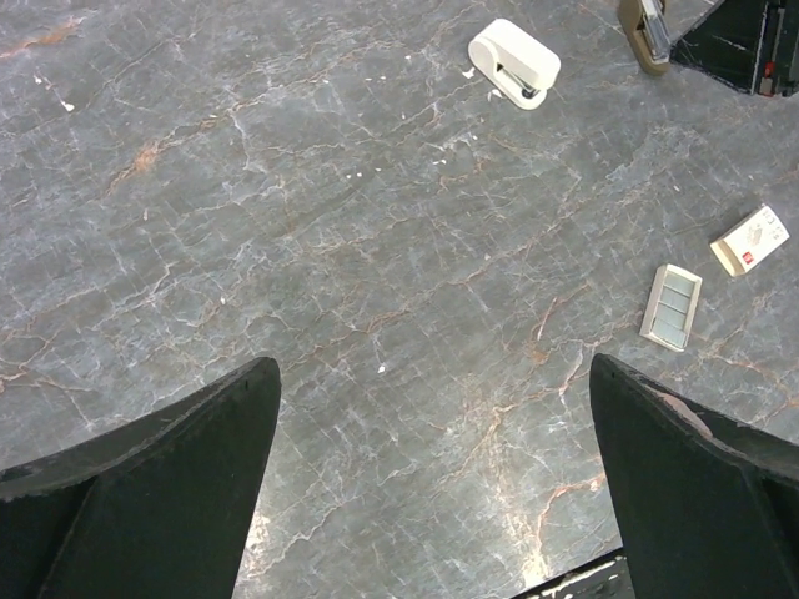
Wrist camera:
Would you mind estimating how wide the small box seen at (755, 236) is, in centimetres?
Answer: 3.1 centimetres
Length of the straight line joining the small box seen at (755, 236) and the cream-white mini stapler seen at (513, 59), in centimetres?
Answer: 22.5 centimetres
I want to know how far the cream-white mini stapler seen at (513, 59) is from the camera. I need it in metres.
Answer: 0.374 metres
